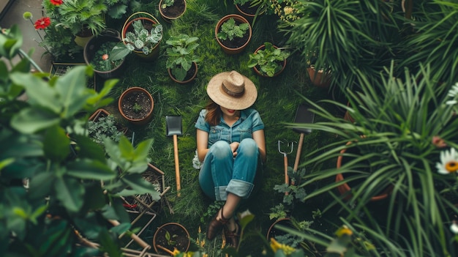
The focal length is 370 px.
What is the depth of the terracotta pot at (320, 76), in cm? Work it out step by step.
Endpoints: (306, 71), (330, 80)
Physical size ≈ 19.2 cm
Size in pixels = √((330 - 306)² + (80 - 71)²) = 26 px
Distance from the camera = focal length × physical size / size in pixels = 370 × 19.2 / 26 = 273.2 cm
